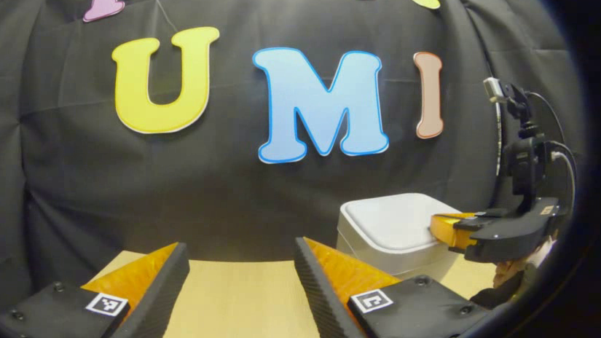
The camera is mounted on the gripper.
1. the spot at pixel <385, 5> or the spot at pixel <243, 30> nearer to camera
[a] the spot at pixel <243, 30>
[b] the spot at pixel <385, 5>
a
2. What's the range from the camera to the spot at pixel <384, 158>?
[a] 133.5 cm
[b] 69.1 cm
b
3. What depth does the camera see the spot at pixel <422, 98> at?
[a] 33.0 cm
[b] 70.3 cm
b
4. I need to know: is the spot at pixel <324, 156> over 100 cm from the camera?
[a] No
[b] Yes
a
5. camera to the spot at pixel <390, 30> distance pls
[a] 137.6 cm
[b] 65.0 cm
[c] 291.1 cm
b
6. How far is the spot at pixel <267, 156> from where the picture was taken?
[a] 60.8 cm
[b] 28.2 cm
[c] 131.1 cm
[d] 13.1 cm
a
